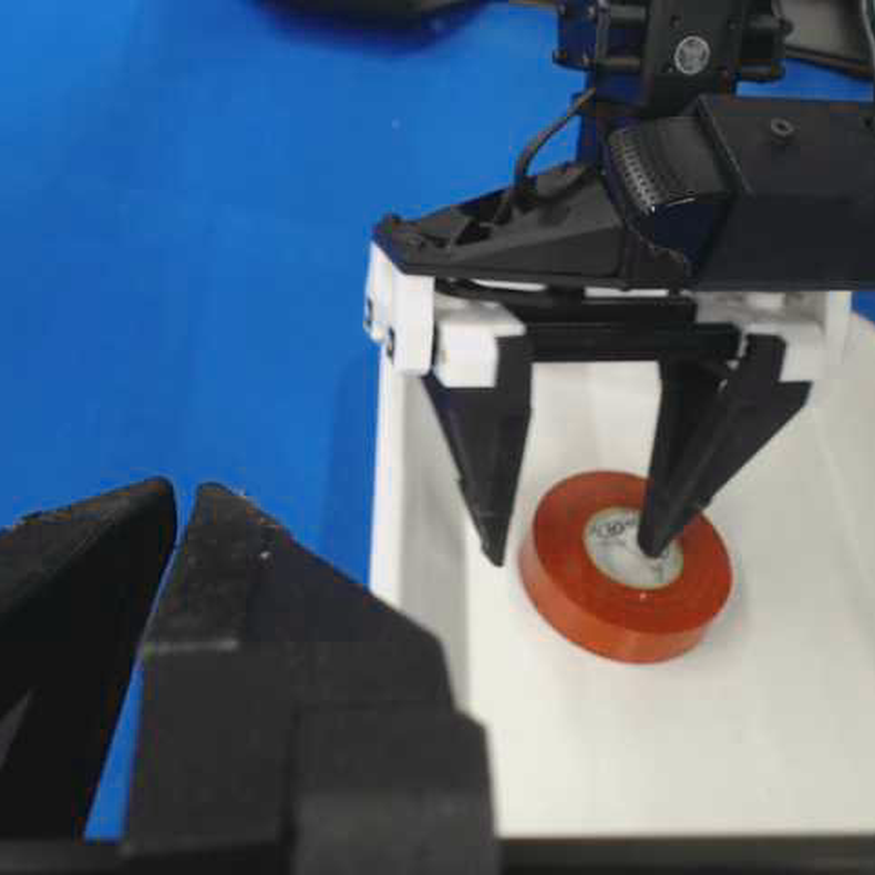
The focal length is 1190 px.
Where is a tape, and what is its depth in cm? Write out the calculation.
Location: (624, 606)
Opposite edges: (534, 515), (708, 622)
Apparent span = √((708 − 534)² + (622 − 515)²) = 204 px
True span ≈ 6.7 cm
Depth = focal length × true span ÷ apparent span = 1190 × 6.7 ÷ 204 = 39.1 cm
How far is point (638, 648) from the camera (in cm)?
38.3
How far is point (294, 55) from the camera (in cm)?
60.5
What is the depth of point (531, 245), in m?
0.31
